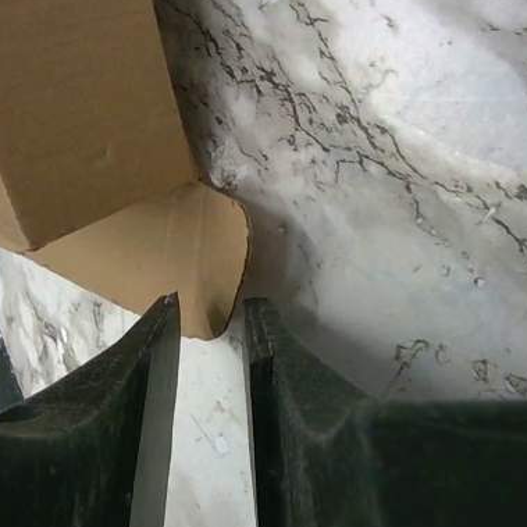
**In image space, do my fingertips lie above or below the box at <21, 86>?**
below

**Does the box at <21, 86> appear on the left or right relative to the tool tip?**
left

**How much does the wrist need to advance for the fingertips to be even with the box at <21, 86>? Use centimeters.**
2.5 cm

